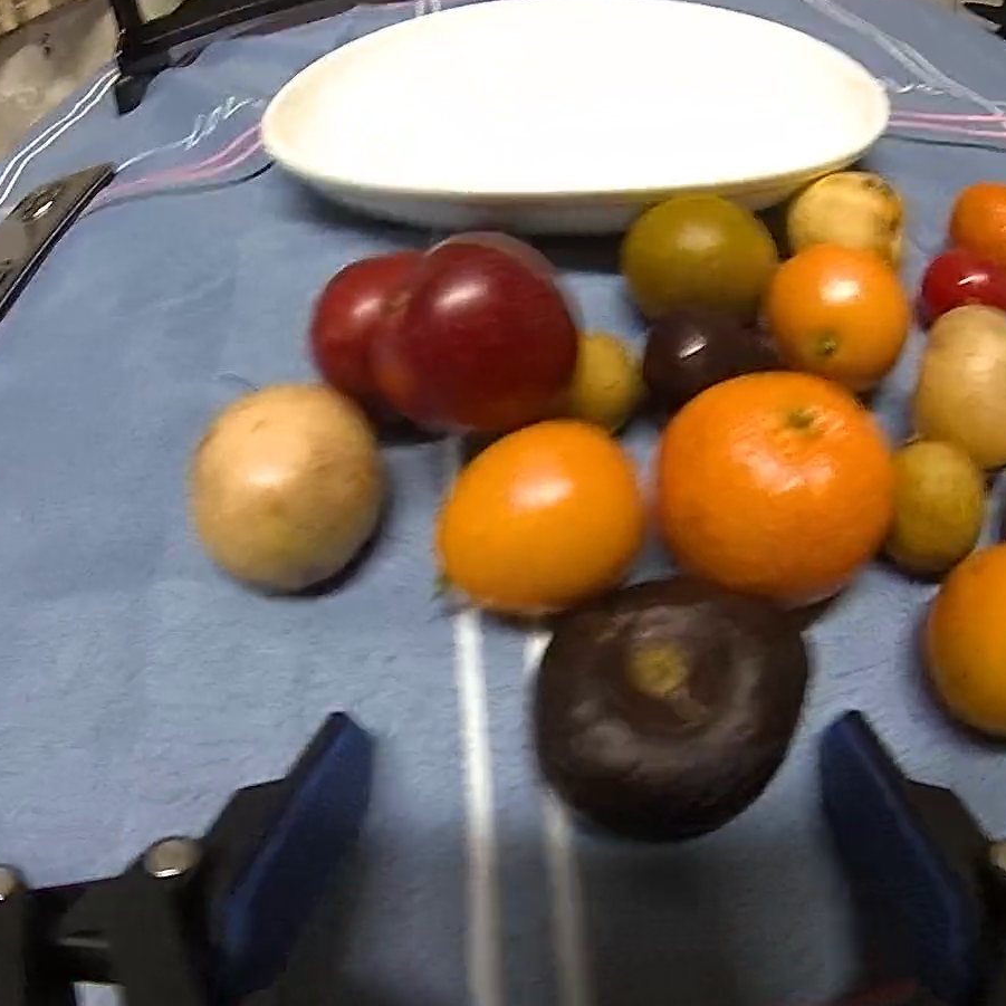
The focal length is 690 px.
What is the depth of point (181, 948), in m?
0.053
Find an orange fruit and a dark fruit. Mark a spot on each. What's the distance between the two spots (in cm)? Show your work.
Orange fruit: pixel (775, 475), depth ≈ 11.1 cm
Dark fruit: pixel (670, 691), depth ≈ 10.3 cm
Gap in the image plane ≈ 3.9 cm
Depth gap = 11.1 - 10.3 = 0.8 cm
Distance = sqrt(gap in the image plane^2 + depth gap^2) = sqrt(3.9^2 + 0.8^2) = 4.0 cm
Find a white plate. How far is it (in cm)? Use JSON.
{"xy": [546, 116], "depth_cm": 25.5}
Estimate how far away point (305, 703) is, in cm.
12.0
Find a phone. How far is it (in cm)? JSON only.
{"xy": [44, 212], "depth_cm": 24.7}
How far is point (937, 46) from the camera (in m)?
0.362
